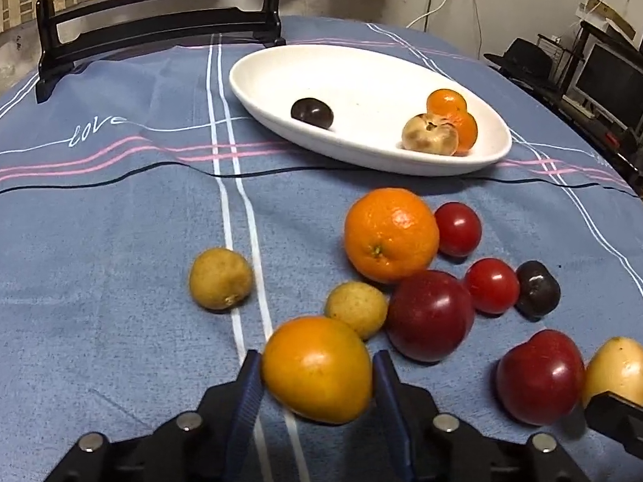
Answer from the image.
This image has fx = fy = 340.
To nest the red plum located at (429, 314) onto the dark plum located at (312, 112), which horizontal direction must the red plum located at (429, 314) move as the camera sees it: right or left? left
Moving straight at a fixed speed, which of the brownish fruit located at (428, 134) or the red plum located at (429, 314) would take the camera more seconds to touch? the brownish fruit
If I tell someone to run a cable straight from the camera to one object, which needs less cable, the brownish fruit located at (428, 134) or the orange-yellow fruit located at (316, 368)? the orange-yellow fruit
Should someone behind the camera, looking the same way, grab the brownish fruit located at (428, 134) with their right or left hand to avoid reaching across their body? right
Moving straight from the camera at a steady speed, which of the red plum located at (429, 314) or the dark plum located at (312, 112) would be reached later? the dark plum
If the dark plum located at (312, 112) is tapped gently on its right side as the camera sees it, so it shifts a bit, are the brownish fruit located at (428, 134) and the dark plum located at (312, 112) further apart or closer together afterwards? further apart
